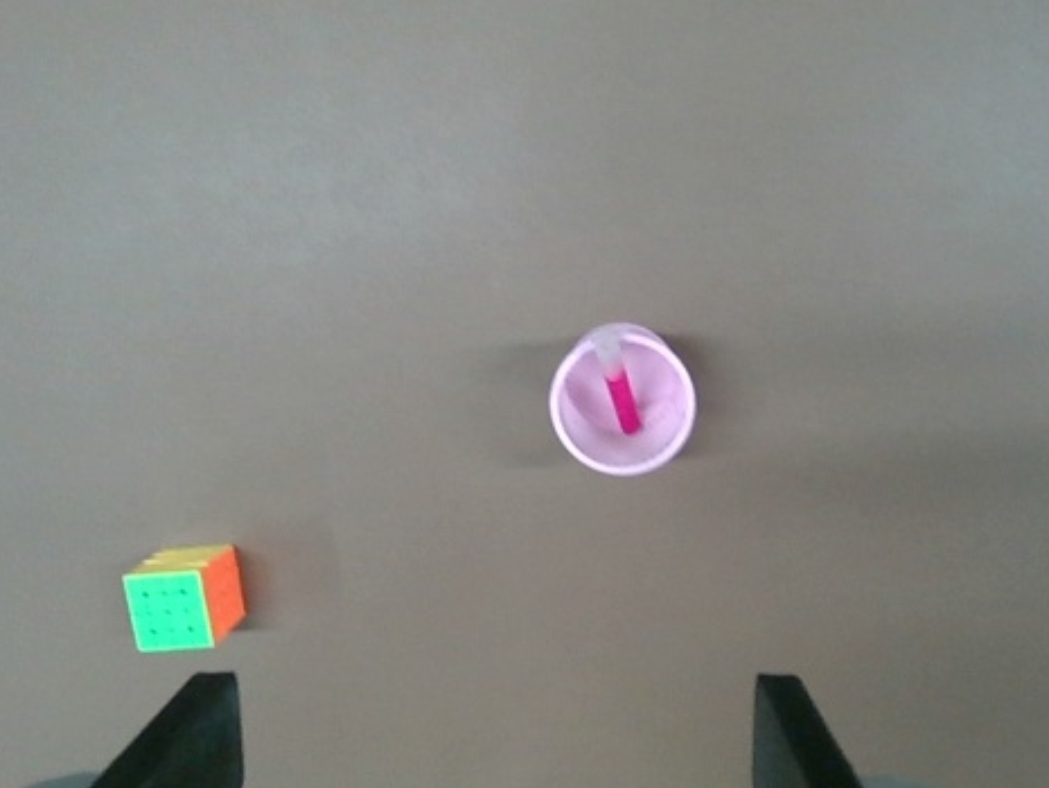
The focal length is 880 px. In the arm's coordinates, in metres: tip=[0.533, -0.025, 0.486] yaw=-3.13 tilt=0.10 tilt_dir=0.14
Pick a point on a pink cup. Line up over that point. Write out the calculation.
Pink cup: at (614, 452)
Where the gripper would land: (602, 419)
Offset right in the image ≈ 0.010 m
Offset up in the image ≈ -0.016 m
Image right, in the arm's axes = (cos(yaw), sin(yaw)) = (cos(-3.13), sin(-3.13)) = (-1.000, -0.012)
Image up, in the arm's axes = (-sin(yaw), cos(yaw)) = (0.012, -1.000)
Move = offset right * image right + offset up * image up = 0.010 * (-1.000, -0.012) + (-0.016) * (0.012, -1.000) = (-0.010, 0.016) m
New position = tip + move = (0.533, -0.025) + (-0.010, 0.016) = (0.523, -0.009) m
Distance to move = sqrt((-0.010)^2 + 0.016^2) = 0.019 m
Lined up before the move (within 0.02 m)? 0.019 < 0.02, so yes
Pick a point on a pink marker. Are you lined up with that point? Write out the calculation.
Pink marker: at (607, 344)
Where the gripper would land: (602, 419)
Offset right in the image ≈ 0.008 m
Offset up in the image ≈ 0.058 m
Image right, in the arm's axes = (cos(yaw), sin(yaw)) = (cos(-3.13), sin(-3.13)) = (-1.000, -0.012)
Image up, in the arm's axes = (-sin(yaw), cos(yaw)) = (0.012, -1.000)
Move = offset right * image right + offset up * image up = 0.008 * (-1.000, -0.012) + 0.058 * (0.012, -1.000) = (-0.007, -0.058) m
New position = tip + move = (0.533, -0.025) + (-0.007, -0.058) = (0.526, -0.083) m
Distance to move = sqrt((-0.007)^2 + (-0.058)^2) = 0.058 m
Lined up (within 0.02 m)? 0.058 >= 0.02, so no
